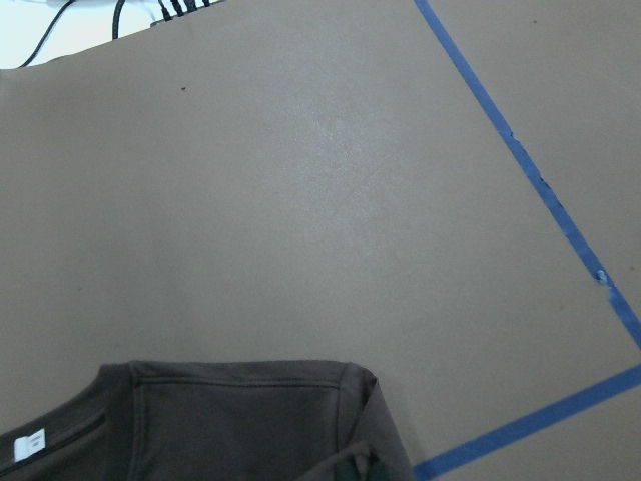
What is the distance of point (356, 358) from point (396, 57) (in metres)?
0.243

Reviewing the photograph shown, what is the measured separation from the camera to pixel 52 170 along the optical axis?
359 mm

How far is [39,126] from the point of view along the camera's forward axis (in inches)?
14.80

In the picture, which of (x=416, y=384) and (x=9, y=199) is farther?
(x=9, y=199)

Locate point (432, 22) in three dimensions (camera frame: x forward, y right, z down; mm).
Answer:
(391, 93, -183)

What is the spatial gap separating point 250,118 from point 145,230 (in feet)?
0.388

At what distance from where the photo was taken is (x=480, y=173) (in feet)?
1.093

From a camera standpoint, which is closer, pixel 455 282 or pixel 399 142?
pixel 455 282

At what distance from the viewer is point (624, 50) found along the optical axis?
0.366m

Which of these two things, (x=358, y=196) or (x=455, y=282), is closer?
(x=455, y=282)

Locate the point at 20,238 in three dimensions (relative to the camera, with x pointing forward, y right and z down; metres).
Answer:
(0.337, -0.220, 0.000)

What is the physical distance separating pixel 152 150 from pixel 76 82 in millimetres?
104

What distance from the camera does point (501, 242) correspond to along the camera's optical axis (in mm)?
313

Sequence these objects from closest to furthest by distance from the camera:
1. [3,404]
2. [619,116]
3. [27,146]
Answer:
[3,404]
[619,116]
[27,146]

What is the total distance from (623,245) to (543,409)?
4.86 inches

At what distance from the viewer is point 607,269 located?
0.301m

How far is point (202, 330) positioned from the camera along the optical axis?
30.3cm

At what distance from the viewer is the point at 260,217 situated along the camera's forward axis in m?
0.332

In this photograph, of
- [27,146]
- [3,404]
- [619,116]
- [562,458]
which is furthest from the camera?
[27,146]

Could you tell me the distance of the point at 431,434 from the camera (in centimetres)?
27.1

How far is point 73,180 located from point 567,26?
1.357 feet

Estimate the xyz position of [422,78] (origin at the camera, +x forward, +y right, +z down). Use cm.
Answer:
(36.9, 8.0, -12.8)

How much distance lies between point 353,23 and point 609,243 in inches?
10.40
